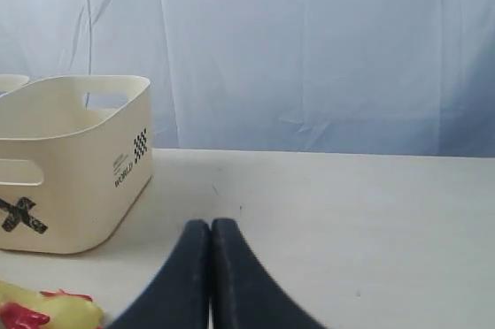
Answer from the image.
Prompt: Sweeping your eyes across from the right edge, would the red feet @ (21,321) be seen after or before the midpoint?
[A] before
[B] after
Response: B

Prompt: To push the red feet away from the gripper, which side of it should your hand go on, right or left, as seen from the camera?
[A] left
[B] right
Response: B

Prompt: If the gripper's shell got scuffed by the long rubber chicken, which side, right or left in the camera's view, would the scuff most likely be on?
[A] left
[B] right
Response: A

